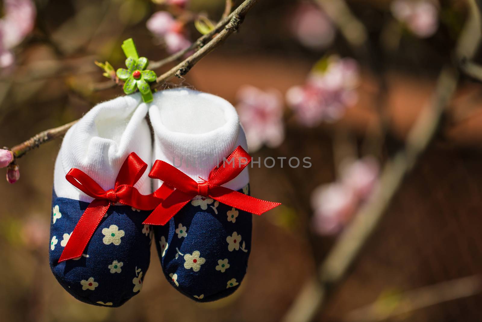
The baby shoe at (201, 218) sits 28.0 cm from the camera.
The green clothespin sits 28.7 cm from the camera.
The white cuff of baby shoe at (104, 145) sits 27.4 cm from the camera.
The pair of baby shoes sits 27.8 cm from the camera.
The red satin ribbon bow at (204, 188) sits 27.7 cm from the camera.
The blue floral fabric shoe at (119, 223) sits 27.8 cm from the camera.
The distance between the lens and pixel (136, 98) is 29.0 cm.
